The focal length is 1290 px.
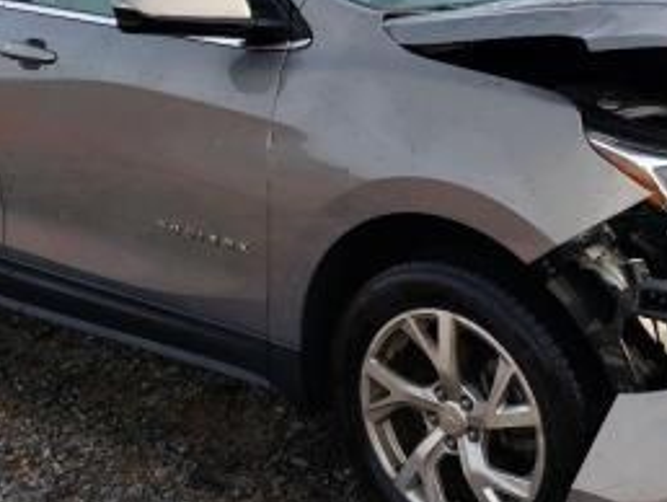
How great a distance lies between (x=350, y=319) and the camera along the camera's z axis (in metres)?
3.11

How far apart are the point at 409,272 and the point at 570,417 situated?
50 centimetres

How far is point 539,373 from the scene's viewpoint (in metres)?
2.73

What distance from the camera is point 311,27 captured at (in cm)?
314

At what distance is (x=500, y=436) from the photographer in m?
2.97

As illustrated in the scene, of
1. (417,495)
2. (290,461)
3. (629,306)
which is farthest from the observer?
(290,461)

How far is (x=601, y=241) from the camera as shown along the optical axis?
261cm

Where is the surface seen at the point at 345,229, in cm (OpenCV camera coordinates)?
(3, -5, 304)

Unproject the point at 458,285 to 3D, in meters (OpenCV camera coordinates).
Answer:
(0.28, 0.08, 2.83)

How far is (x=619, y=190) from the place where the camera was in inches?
101

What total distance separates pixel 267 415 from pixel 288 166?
3.83ft

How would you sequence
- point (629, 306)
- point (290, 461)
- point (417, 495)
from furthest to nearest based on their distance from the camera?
point (290, 461)
point (417, 495)
point (629, 306)

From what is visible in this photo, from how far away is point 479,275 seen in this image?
2.83 m

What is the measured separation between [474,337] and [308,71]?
76 cm

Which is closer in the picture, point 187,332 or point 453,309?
point 453,309

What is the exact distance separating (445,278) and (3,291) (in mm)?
1800

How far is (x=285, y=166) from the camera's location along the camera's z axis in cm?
313

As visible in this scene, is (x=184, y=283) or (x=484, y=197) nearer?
(x=484, y=197)

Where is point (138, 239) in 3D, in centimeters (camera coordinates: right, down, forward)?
(-53, -3, 357)

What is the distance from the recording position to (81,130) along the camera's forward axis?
11.9ft

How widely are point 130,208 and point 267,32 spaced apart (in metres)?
0.69

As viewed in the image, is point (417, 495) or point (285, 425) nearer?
point (417, 495)

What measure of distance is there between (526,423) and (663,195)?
0.62 metres
